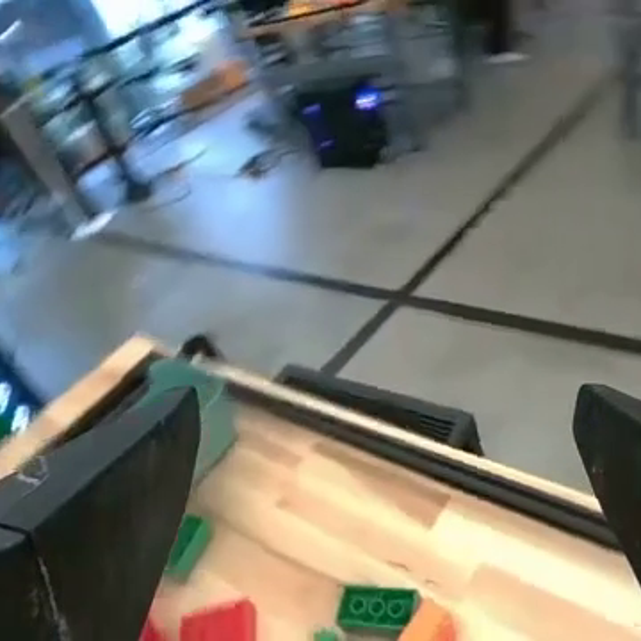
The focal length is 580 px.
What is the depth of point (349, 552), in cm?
53.1
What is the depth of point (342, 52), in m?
3.375
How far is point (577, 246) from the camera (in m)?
2.219
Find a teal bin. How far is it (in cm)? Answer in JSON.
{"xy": [173, 374], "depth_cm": 73.4}
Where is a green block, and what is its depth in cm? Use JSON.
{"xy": [378, 608], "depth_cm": 46.1}
